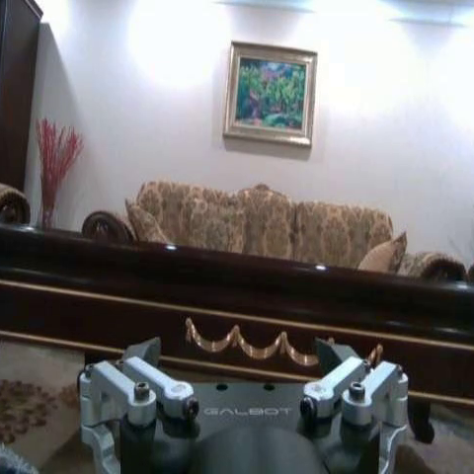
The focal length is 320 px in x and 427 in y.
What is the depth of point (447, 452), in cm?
127.9
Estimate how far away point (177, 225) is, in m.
2.465
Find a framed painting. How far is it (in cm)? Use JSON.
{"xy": [270, 108], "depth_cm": 282.4}
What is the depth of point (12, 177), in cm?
273.8
